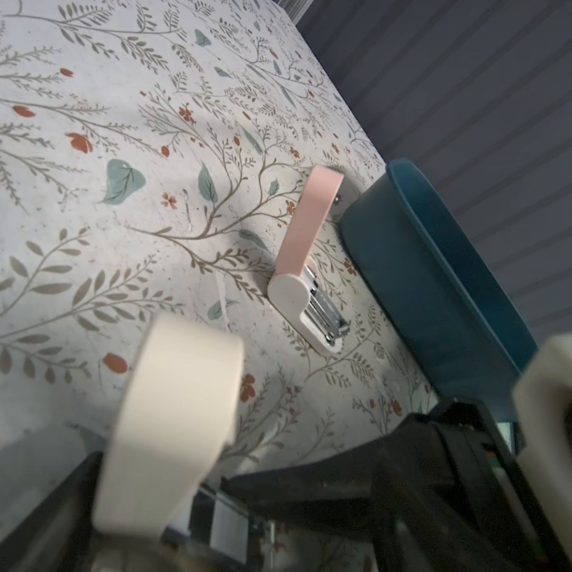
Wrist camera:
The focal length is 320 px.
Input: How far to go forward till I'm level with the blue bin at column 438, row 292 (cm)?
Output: 16.3 centimetres
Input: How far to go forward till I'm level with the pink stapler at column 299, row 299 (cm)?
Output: 10.4 centimetres
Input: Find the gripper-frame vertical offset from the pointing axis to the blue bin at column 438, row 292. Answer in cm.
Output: down 3.2 centimetres
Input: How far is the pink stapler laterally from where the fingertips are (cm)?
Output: right 3.6 centimetres
